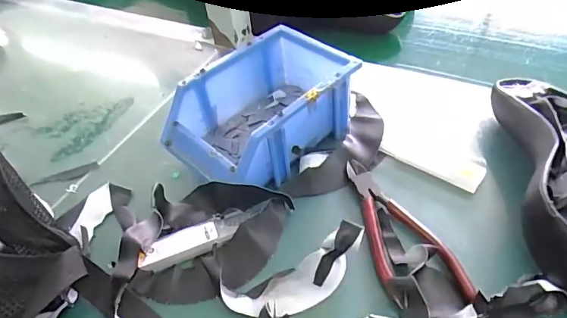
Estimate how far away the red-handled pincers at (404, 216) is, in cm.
37.3
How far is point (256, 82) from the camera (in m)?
0.405
